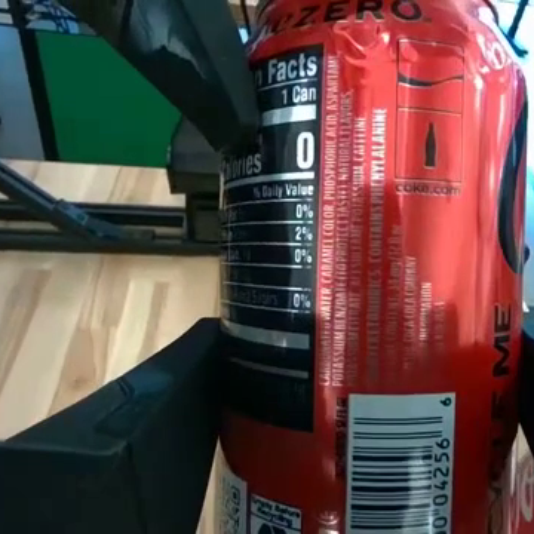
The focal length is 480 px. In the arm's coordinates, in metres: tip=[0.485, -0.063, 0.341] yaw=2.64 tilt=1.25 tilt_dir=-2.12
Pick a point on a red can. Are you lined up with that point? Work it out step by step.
Red can: pixel (374, 198)
Spot straight below the gripper: (380, 344)
Offset right in the image ≈ -0.011 m
Offset up in the image ≈ -0.006 m (as if seen from straight overhead; perspective puts the point's pixel above the landing spot)
Image right, in the arm's axes = (cos(yaw), sin(yaw)) = (cos(2.64), sin(2.64)) = (-0.877, 0.481)
Image up, in the arm's axes = (-sin(yaw), cos(yaw)) = (-0.481, -0.877)
Move = offset right × image right + offset up × image up = -0.011 × (-0.877, 0.481) + (-0.006) × (-0.481, -0.877) = (0.013, 0.000) m
Target = tip + move = (0.485, -0.063) + (0.013, 0.000) = (0.498, -0.063) m
Distance to move = √(0.013² + 0.000²) = 0.013 m
Lined up (within 0.02 m)? 0.013 < 0.02, so yes
